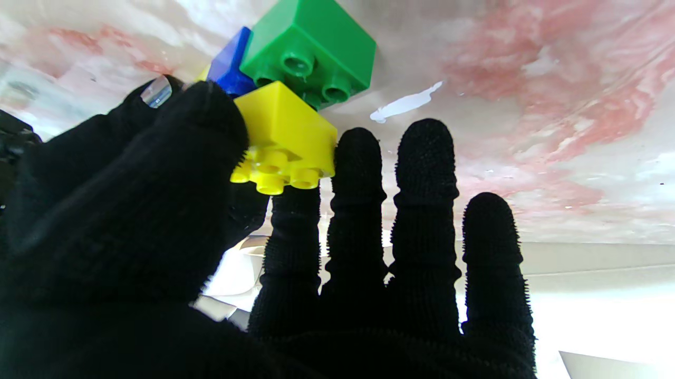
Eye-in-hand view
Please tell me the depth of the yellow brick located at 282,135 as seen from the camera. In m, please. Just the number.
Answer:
0.093
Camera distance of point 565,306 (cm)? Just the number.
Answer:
33.1
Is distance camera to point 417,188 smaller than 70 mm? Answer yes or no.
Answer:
no
